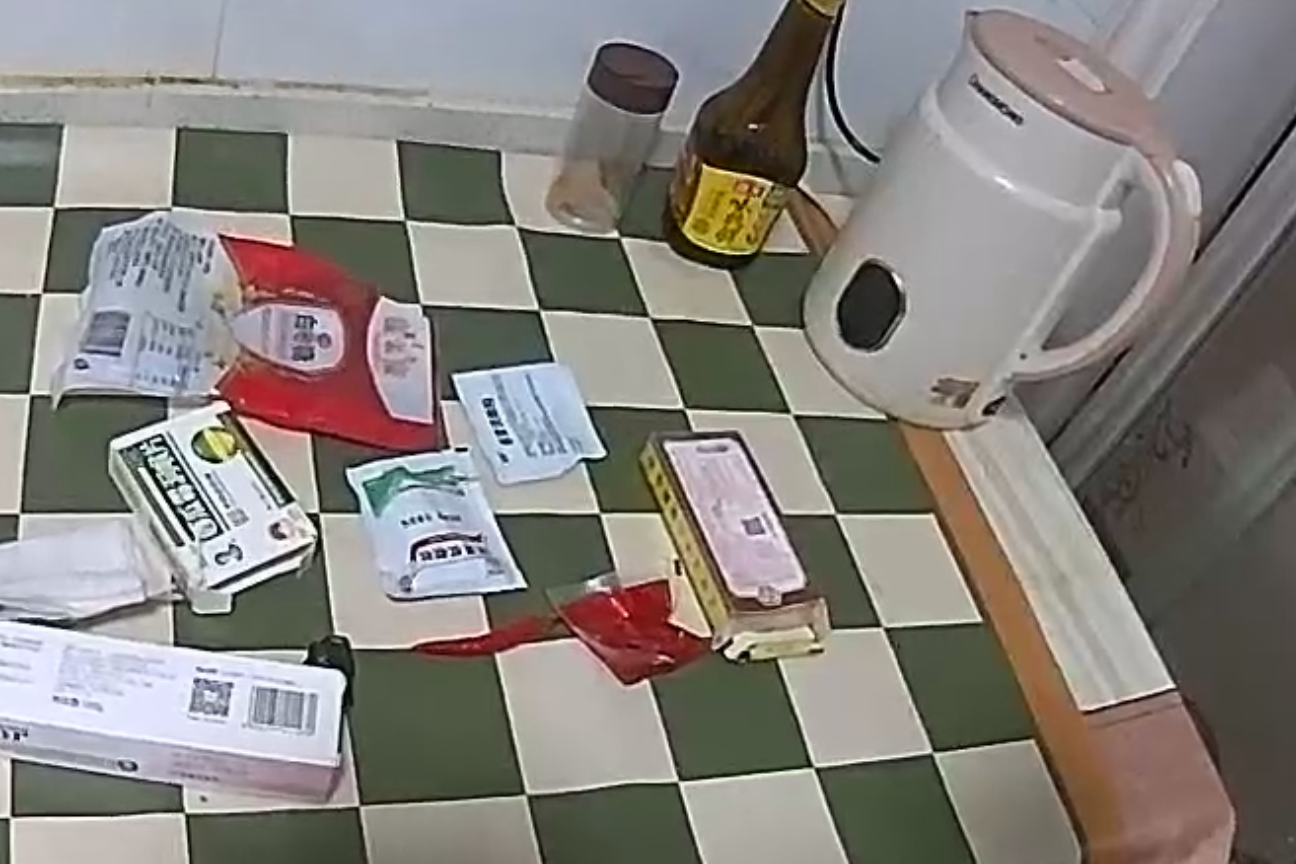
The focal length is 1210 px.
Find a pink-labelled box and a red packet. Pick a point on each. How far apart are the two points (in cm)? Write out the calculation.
Pink-labelled box: pixel (736, 539), depth ≈ 63.9 cm
Red packet: pixel (324, 352), depth ≈ 65.8 cm
Gap across the image ≈ 24.8 cm
Depth gap = 65.8 − 63.9 = 1.9 cm
Distance = √(gap across the image² + depth gap²) = √(24.8² + 1.9²) = 24.9 cm
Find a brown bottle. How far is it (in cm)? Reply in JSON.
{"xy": [748, 144], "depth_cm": 74.2}
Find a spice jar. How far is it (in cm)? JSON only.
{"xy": [610, 143], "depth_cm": 74.9}
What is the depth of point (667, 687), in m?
0.587
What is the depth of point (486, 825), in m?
0.512
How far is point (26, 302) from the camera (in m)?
0.618
